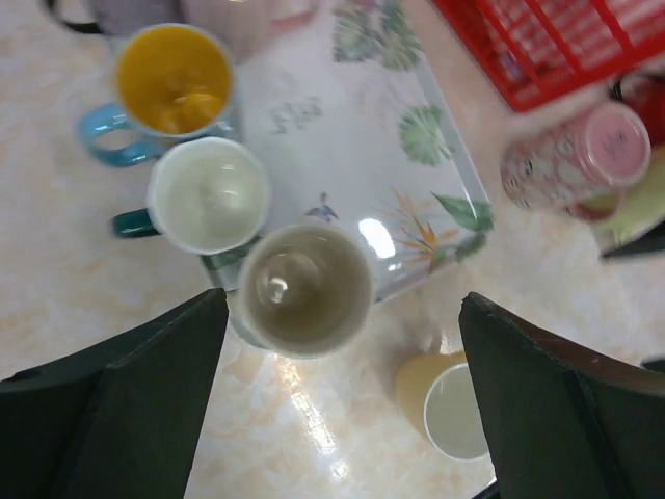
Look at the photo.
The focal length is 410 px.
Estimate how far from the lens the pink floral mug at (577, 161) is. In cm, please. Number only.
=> 37
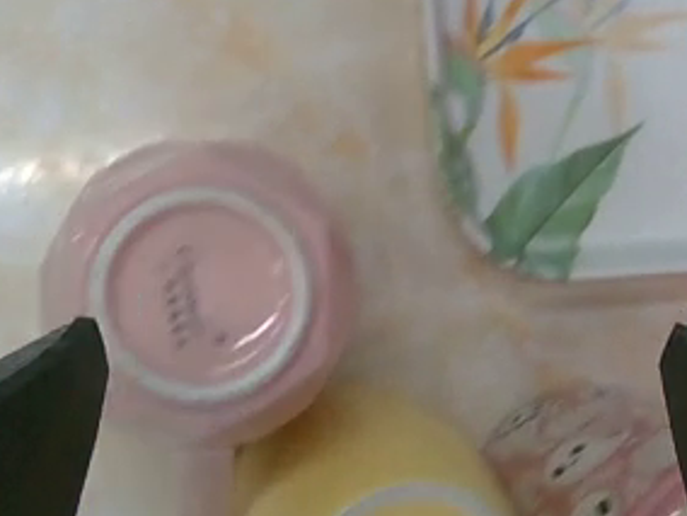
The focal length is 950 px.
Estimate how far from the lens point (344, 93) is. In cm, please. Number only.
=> 33
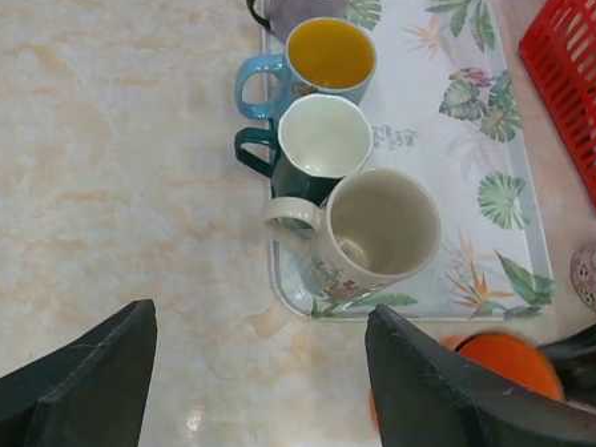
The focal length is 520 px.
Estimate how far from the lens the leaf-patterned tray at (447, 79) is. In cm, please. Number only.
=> 66
